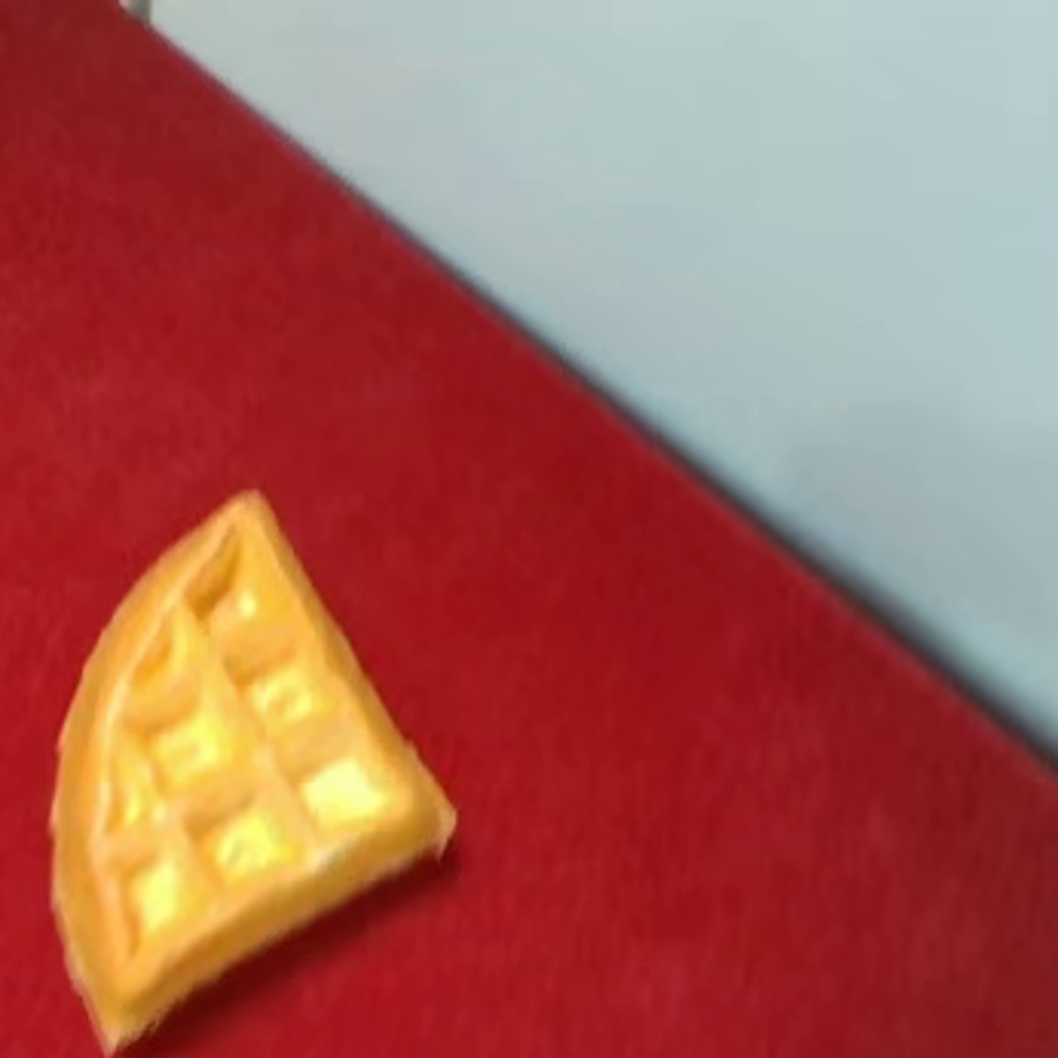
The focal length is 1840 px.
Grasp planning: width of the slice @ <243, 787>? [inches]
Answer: 2.8 in
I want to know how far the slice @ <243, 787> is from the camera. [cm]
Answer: 36.6 cm
